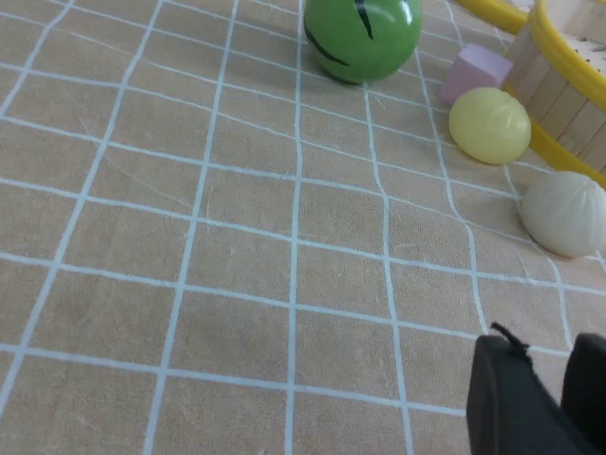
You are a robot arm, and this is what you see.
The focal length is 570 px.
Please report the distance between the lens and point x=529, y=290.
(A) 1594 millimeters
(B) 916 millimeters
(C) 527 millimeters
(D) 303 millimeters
(D) 303 millimeters
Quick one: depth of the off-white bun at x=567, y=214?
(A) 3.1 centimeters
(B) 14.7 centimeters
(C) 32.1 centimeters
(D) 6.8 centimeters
(C) 32.1 centimeters
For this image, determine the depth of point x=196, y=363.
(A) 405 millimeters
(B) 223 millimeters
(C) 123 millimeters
(B) 223 millimeters
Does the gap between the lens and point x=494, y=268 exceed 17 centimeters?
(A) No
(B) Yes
(B) Yes
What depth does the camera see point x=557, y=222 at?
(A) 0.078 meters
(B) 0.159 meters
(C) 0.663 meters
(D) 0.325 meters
(D) 0.325 meters
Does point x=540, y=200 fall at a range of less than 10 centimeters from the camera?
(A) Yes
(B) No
(B) No
